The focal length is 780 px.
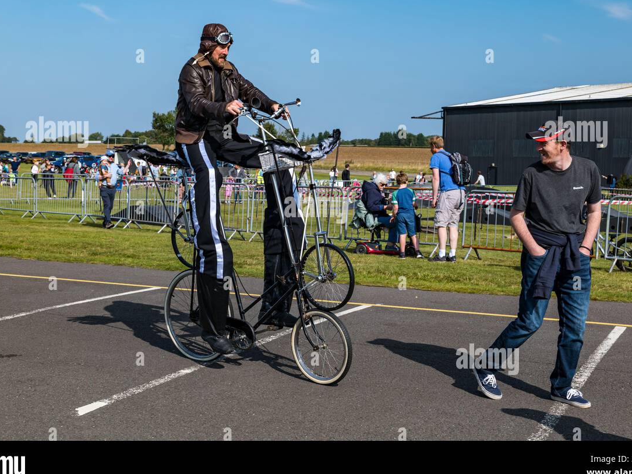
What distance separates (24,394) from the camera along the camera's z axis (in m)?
5.36

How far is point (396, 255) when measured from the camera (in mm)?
14509

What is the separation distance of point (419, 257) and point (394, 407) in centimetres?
910

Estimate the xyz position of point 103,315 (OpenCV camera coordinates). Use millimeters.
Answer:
(-2236, 824, 8204)

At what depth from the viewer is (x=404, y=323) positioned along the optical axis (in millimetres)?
8120

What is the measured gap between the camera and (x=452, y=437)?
464cm

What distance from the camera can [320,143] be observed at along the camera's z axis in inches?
233

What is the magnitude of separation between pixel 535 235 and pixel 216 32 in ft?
9.39

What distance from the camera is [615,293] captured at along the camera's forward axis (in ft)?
33.9

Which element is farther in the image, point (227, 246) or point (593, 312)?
point (593, 312)

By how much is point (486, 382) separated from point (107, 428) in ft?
8.53

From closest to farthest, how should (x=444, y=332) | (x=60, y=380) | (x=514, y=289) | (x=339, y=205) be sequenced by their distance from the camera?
(x=60, y=380), (x=444, y=332), (x=514, y=289), (x=339, y=205)

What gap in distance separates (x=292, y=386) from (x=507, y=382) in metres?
1.65

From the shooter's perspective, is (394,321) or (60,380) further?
(394,321)

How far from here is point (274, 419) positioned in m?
4.91

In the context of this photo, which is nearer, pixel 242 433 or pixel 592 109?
pixel 242 433

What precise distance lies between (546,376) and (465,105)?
5649cm

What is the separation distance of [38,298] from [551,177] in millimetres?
6264

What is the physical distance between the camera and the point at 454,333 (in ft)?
25.1

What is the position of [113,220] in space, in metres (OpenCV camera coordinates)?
(-5.43, -0.45, 20.97)

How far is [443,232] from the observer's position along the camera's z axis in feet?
44.4

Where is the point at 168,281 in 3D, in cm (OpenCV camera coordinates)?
(-203, 61, 1074)
